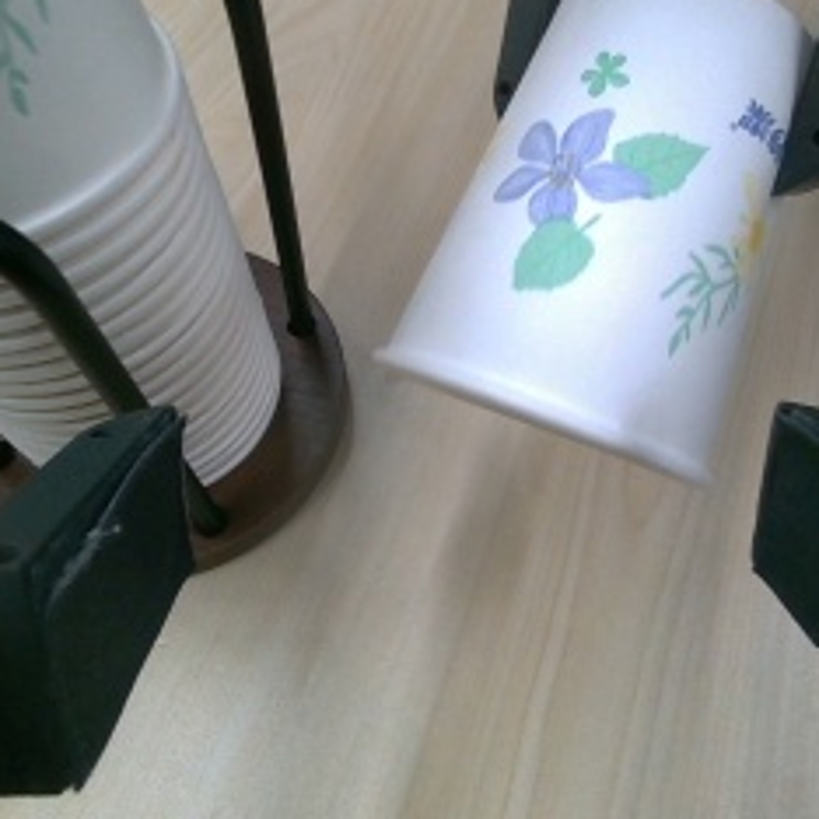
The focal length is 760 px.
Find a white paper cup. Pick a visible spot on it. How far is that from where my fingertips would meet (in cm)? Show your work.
Where the fingertips would meet: pixel (464, 449), depth ≈ 11.4 cm
White paper cup: pixel (575, 320), depth ≈ 12.0 cm
Ahead = object depth − fingertip depth = 12.0 − 11.4 = 0.6 cm
Right of the fingertips ≈ 1.8 cm
Down from the fingertips ≈ -2.0 cm
Total distance = √(ahead² + right² + down²) = √(0.6² + 1.8² + (-2.0)²) = 2.8 cm
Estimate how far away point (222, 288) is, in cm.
16.4
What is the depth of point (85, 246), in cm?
12.2
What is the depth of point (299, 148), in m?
0.283
